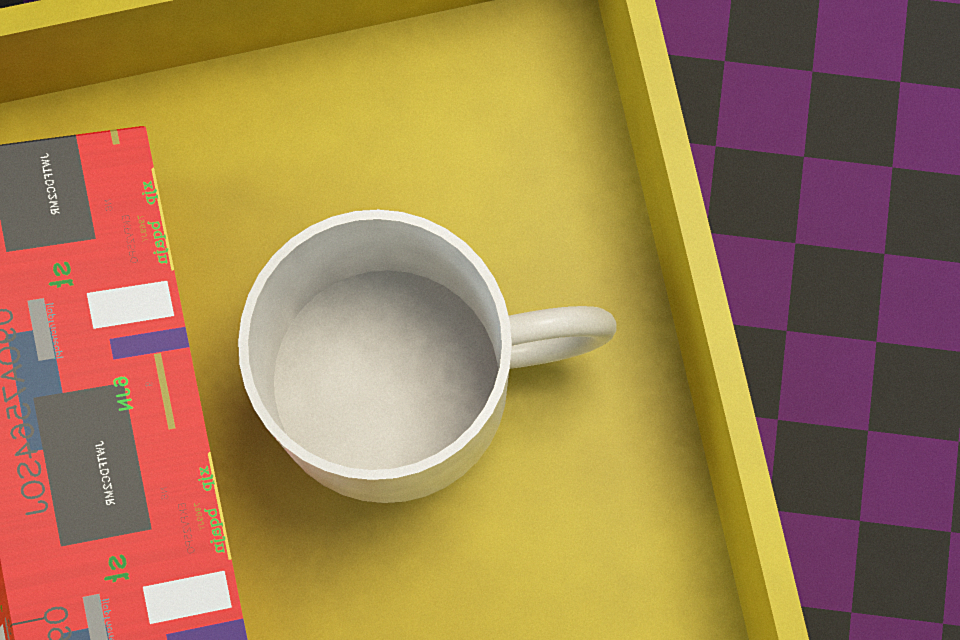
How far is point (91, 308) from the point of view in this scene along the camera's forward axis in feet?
2.252

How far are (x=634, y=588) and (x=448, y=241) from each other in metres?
0.154

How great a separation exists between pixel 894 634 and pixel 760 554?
0.318 feet

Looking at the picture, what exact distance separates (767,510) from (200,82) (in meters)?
0.262

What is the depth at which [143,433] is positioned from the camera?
0.682m

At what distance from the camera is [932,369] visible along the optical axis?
76.2 cm

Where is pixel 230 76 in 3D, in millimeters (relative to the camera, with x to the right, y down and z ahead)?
(-91, -89, 776)

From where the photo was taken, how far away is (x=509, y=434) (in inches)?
29.72

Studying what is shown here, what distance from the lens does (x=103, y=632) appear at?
0.665 m

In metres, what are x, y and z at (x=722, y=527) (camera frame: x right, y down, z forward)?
(0.086, 0.073, 0.750)

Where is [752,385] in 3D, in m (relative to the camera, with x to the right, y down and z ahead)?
(0.098, 0.023, 0.761)

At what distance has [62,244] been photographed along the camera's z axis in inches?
27.10

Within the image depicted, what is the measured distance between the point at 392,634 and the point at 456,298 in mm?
121

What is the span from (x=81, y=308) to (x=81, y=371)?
0.82 inches

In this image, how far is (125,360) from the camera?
2.250ft

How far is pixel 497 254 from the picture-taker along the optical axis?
766mm

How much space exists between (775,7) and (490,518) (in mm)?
216

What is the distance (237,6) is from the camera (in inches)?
28.59
